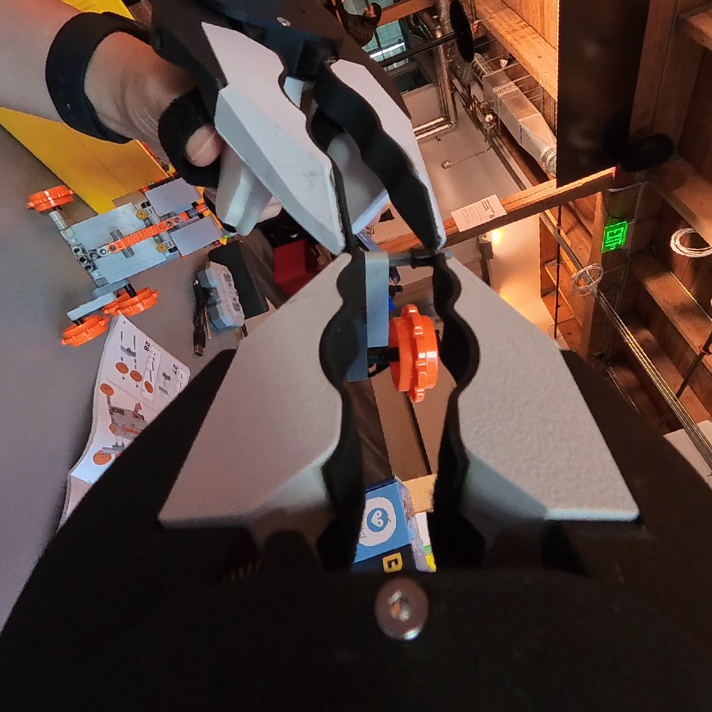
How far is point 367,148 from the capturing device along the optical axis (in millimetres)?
167

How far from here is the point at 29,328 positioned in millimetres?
416

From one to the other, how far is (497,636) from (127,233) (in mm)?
437

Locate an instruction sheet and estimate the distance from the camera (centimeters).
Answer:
(128, 391), 50.2 centimeters

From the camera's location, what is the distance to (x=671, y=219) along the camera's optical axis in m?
3.809

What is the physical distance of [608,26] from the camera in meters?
2.529

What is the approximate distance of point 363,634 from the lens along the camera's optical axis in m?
0.053

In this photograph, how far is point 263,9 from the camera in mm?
172

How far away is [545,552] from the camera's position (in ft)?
0.218

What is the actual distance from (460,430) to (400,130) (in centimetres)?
13.4

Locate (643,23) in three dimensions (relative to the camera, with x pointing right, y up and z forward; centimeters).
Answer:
(191.6, 221.6, 249.8)

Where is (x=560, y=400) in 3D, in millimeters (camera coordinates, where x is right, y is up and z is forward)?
(38, -7, 79)

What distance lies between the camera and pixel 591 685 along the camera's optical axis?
4.7 cm
